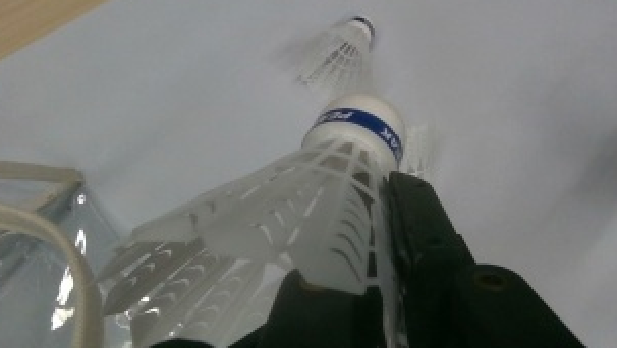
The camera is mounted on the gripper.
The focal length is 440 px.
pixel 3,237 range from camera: 30.7 cm.
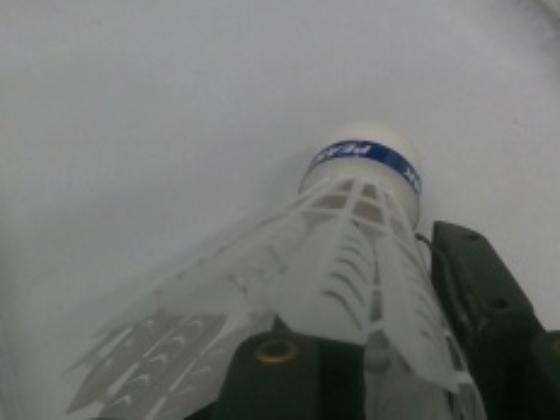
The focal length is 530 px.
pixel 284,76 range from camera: 15.9 cm.
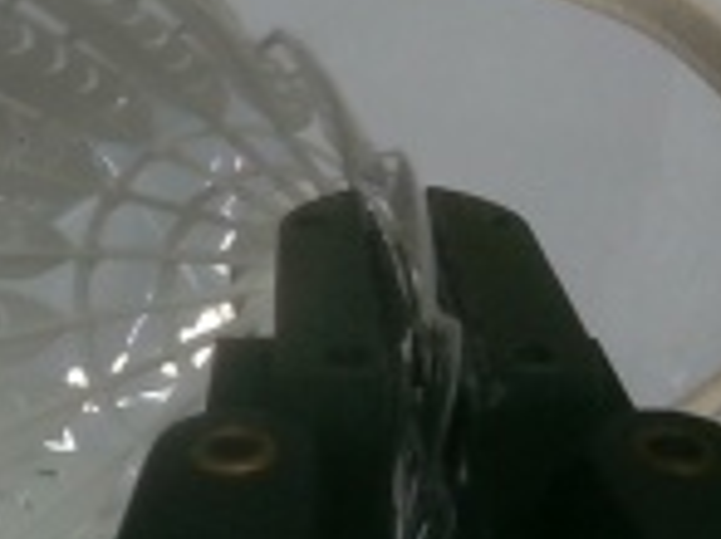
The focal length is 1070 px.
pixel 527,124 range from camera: 37.1 cm.
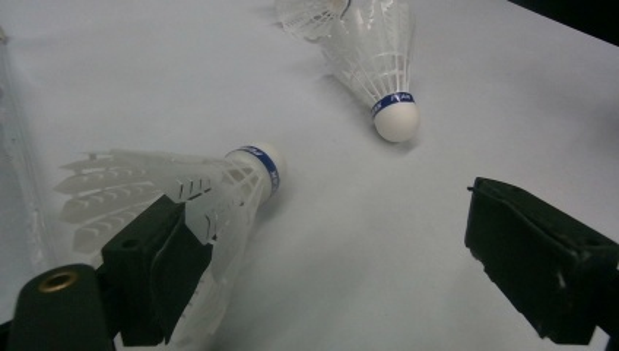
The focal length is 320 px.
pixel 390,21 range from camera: 19.0 cm.
